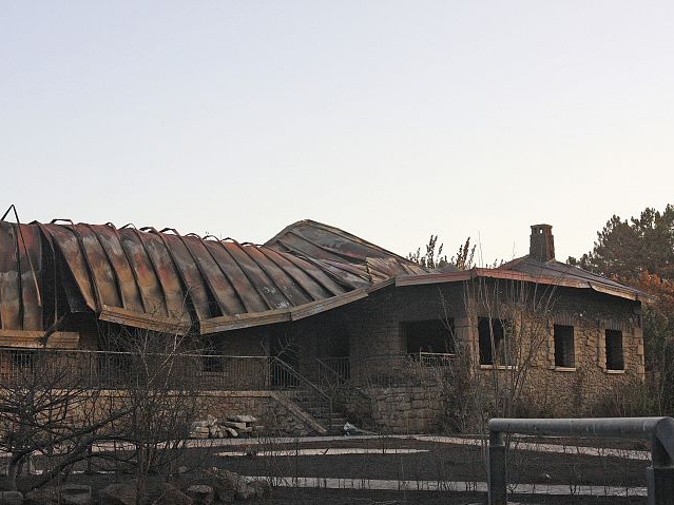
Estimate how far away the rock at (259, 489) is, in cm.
1036.7
